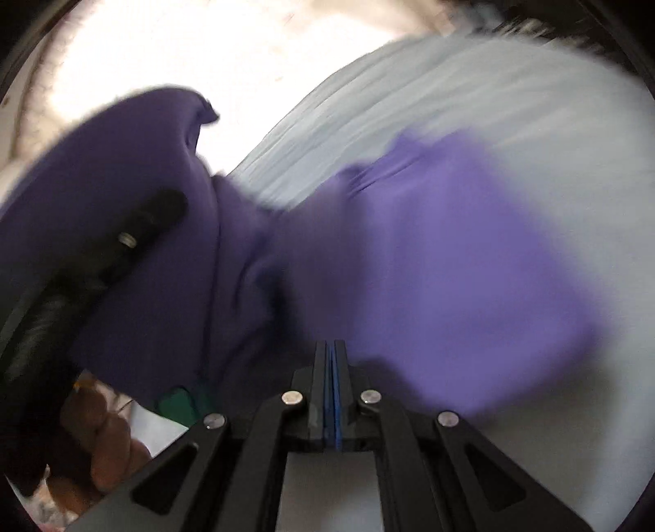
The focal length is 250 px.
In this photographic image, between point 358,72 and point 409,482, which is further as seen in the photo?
point 358,72

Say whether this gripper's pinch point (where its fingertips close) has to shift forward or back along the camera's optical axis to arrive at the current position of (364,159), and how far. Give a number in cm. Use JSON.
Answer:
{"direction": "forward", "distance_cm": 19.7}

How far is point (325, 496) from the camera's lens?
13.1cm

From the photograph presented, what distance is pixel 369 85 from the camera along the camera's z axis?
50.2 cm

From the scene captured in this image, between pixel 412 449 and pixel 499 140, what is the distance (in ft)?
0.884

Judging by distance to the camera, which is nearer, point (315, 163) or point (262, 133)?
point (315, 163)

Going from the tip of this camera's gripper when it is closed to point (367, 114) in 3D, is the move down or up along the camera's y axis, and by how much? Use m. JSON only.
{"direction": "up", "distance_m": 0.370}

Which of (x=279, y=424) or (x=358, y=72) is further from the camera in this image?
(x=358, y=72)

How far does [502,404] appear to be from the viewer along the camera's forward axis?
10.9 cm

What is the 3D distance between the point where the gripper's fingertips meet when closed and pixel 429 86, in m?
0.463

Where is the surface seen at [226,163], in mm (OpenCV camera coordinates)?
(-571, -669, 1224)

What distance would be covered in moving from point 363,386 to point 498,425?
0.312 ft

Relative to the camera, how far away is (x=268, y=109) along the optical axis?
104.3cm

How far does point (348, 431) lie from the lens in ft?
0.229

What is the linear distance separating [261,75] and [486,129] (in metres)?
1.198

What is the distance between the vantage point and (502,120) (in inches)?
7.18

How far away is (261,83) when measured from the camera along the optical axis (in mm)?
924

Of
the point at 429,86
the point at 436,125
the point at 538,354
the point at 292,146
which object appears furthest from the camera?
the point at 292,146

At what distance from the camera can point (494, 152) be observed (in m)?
0.177

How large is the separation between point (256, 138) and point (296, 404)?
1396 millimetres

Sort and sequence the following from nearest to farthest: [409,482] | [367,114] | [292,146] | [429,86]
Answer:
[409,482] < [429,86] < [367,114] < [292,146]

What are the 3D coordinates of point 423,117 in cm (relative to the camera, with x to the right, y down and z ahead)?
(13.7, -23.5, 28.5)

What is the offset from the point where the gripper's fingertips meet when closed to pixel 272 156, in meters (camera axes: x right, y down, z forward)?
(-0.169, -0.421, 0.562)

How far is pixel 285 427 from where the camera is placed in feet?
0.231

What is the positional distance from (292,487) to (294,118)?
3.555ft

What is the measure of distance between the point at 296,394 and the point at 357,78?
0.880 m

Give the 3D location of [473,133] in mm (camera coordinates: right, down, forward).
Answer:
(160, -164, 207)
